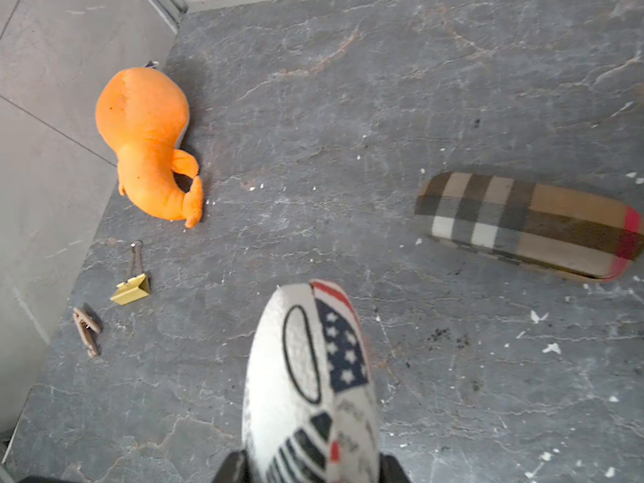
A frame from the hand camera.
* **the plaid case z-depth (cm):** 27.1
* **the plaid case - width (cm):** 6.0
